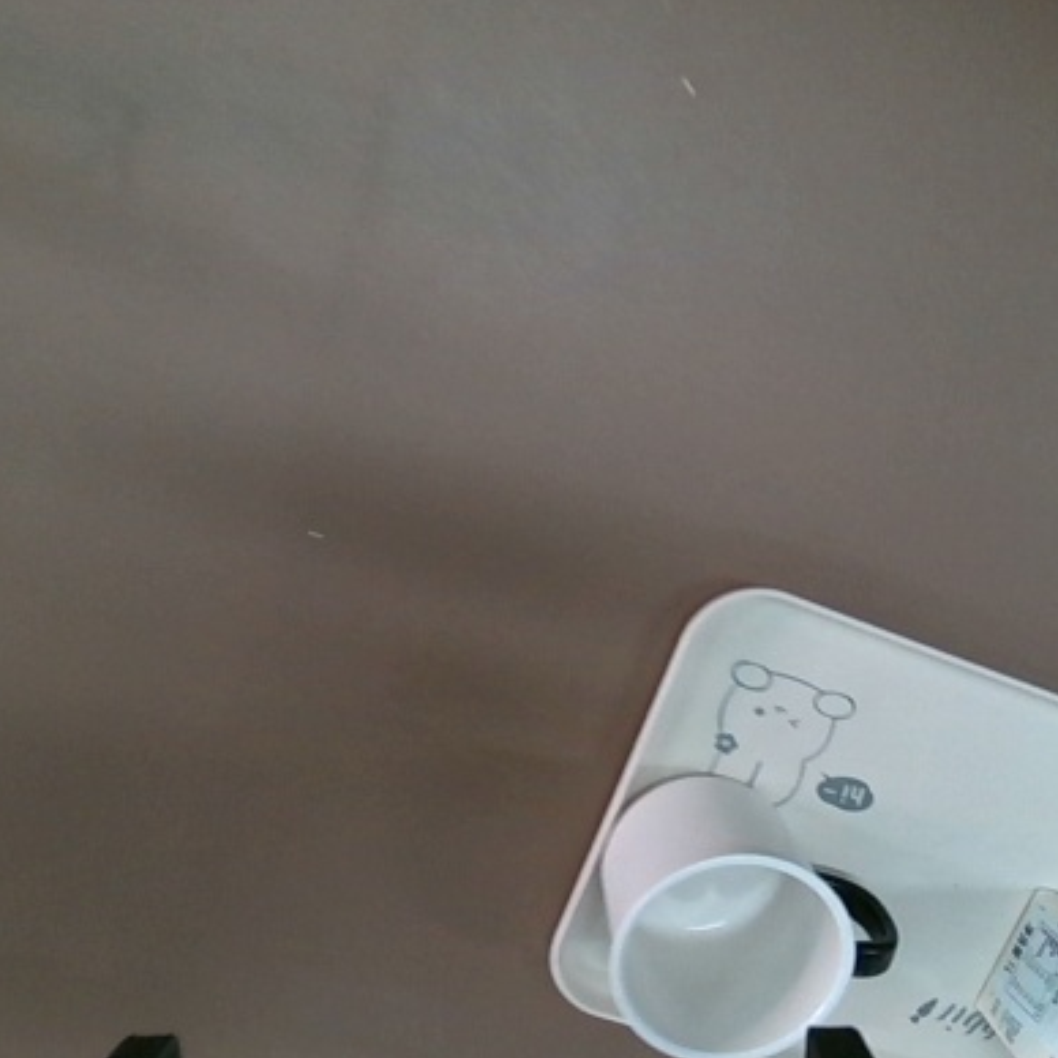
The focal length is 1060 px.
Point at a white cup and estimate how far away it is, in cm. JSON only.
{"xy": [732, 955], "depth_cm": 48.2}
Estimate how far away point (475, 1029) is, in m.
0.510
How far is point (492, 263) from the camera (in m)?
0.406
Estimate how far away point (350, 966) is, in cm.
49.4
